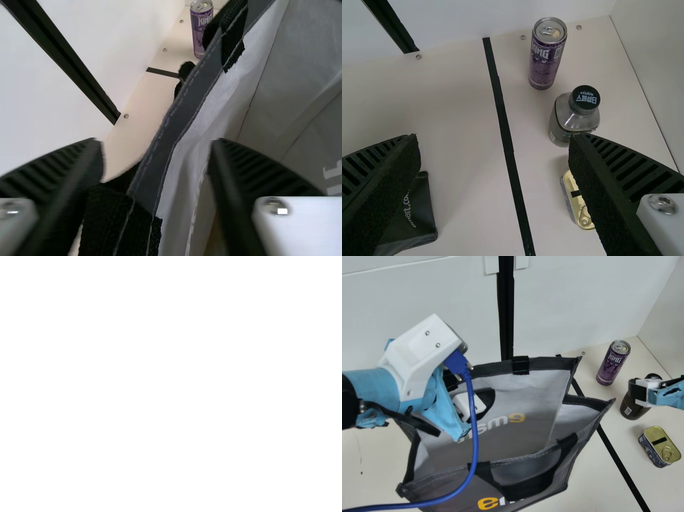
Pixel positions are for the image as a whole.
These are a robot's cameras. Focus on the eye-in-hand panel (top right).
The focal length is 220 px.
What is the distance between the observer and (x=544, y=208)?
0.410 metres

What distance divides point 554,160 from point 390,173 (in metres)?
0.380

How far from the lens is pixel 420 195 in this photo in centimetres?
40.4

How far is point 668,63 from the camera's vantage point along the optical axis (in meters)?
0.399

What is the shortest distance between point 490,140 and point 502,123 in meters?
0.043

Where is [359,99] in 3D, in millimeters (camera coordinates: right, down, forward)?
(-351, -65, 493)

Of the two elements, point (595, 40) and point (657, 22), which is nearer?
point (657, 22)

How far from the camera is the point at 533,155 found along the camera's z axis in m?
0.442

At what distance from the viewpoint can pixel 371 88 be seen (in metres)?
0.502

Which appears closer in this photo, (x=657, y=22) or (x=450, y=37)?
(x=657, y=22)

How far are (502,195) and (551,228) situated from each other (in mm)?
104

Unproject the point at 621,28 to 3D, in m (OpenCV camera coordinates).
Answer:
(0.254, -0.232, 0.512)

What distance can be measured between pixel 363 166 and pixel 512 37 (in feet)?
1.684

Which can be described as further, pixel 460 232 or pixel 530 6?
pixel 530 6

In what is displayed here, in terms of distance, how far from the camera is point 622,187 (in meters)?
0.074

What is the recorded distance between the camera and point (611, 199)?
0.226ft

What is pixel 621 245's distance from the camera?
2.48 inches

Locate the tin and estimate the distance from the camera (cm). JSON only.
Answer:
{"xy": [577, 202], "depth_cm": 36.8}
